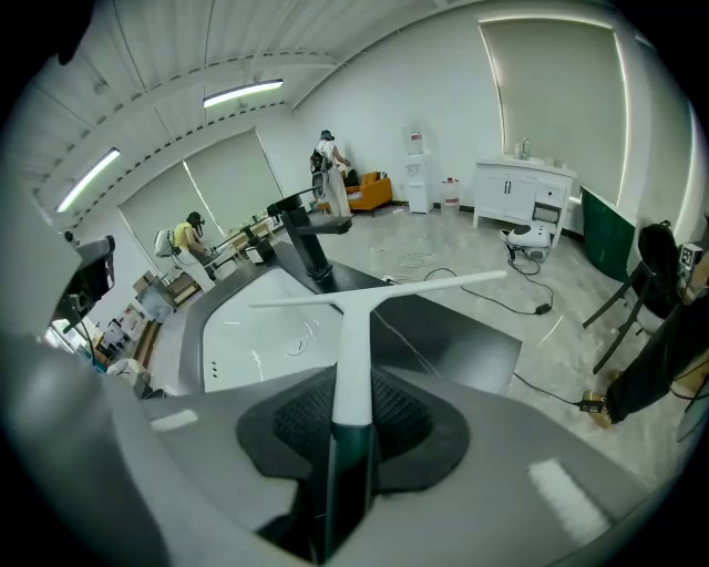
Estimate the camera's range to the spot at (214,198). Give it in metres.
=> Roughly 2.985 m from the viewpoint.
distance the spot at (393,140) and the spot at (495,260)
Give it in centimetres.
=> Roughly 249.7 cm.
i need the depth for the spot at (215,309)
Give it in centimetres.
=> 45.9 cm.
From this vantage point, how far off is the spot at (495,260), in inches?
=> 51.2 in.
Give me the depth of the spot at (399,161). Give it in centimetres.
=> The camera is 248.1 cm from the spot at (399,161).
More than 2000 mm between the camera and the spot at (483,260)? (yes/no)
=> No
